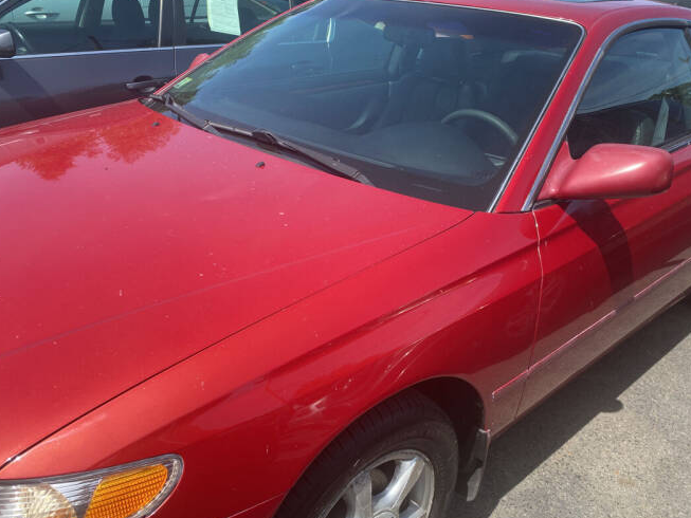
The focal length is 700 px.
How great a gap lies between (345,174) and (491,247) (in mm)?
471

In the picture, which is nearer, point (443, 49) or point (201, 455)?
point (201, 455)

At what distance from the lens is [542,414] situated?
278cm

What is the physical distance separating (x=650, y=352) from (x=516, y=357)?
69.1 inches

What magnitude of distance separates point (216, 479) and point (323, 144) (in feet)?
3.79

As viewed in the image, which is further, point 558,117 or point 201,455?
point 558,117

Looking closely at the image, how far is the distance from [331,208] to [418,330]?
0.42 m

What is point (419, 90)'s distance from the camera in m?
2.30

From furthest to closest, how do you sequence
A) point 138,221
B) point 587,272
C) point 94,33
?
point 94,33, point 587,272, point 138,221

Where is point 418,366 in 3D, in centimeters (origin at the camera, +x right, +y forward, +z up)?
(16, 154, -24)

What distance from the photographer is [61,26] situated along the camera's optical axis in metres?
3.81

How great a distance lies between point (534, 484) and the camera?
2.40 meters

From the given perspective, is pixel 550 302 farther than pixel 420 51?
No

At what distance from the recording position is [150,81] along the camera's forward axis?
3625 millimetres

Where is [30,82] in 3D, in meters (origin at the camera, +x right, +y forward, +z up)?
(-1.63, 3.56, 0.91)

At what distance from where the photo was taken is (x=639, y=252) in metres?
2.28

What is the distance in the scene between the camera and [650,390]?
3.01m

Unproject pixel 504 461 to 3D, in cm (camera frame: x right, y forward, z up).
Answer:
(57, 250, -72)

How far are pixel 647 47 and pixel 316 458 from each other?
76.7 inches

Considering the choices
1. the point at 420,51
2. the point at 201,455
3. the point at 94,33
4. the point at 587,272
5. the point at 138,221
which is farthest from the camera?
the point at 94,33

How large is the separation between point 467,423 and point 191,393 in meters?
0.93

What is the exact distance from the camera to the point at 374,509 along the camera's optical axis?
1.66 metres

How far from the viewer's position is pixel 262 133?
2183 mm
